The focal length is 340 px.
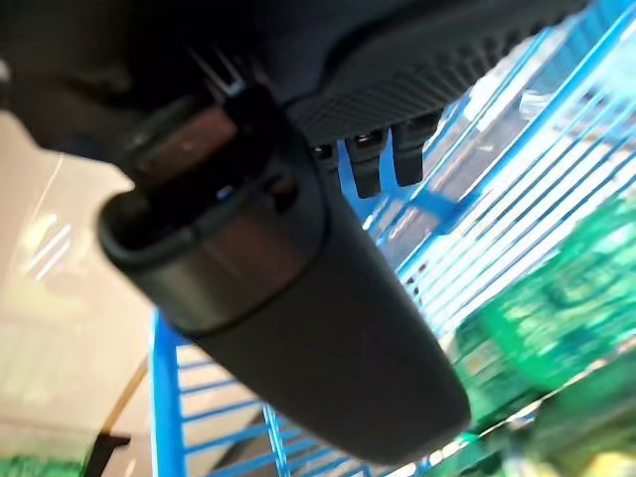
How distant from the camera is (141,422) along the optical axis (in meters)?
0.815

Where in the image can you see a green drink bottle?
(561, 309)
